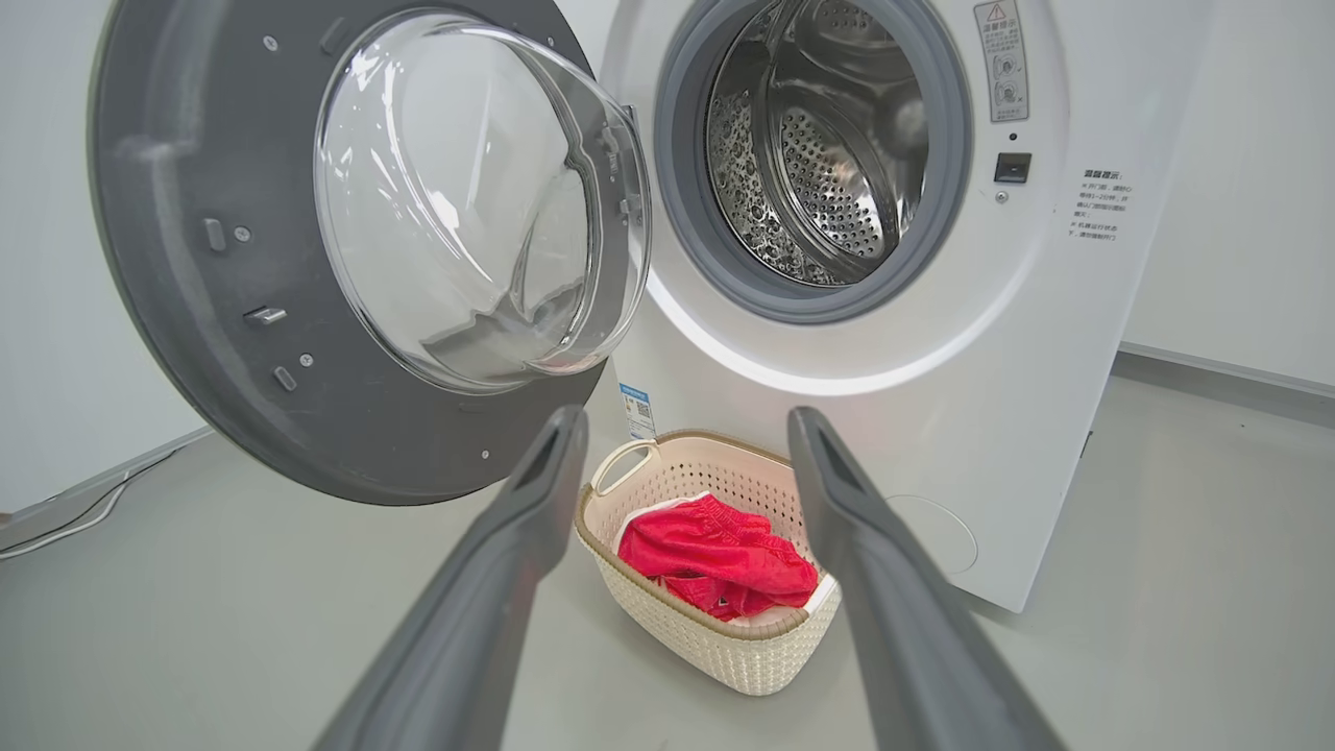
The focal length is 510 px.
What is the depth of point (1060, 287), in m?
0.358
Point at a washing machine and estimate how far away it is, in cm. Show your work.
Pixel: (401, 175)
Endpoints: (126, 305), (1130, 305)
Apparent size = 1130 - 126 = 1004 px
True size: about 58.8 cm
Distance = focal length * true size / apparent size = 510 * 58.8 / 1004 = 29.9 cm
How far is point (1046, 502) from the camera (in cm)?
44.6
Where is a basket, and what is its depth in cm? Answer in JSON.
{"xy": [748, 655], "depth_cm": 45.0}
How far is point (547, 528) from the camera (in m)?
0.086
